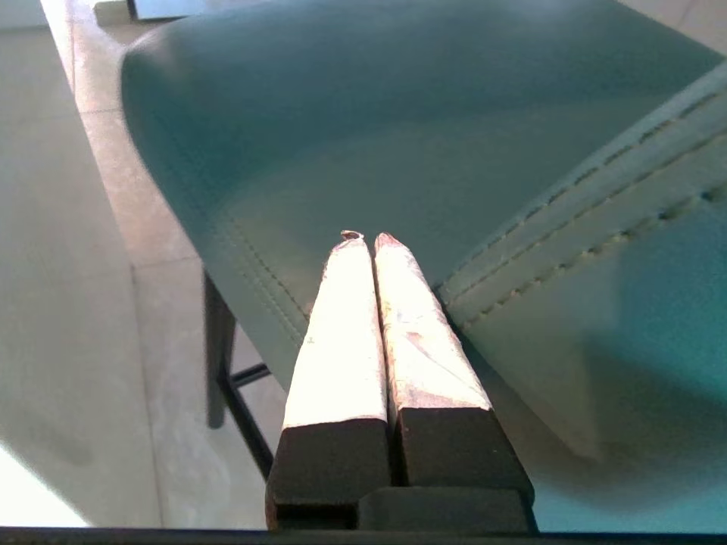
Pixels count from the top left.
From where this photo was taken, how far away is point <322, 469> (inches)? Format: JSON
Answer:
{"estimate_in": 2.8}
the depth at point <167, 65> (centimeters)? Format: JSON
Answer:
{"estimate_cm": 26.0}
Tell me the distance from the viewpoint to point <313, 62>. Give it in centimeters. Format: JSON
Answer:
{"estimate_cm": 28.6}
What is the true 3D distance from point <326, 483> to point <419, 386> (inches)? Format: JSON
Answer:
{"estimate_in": 1.0}
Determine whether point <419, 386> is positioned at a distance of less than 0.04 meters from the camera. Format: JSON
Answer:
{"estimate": false}
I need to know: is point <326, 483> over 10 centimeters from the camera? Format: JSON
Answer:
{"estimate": false}
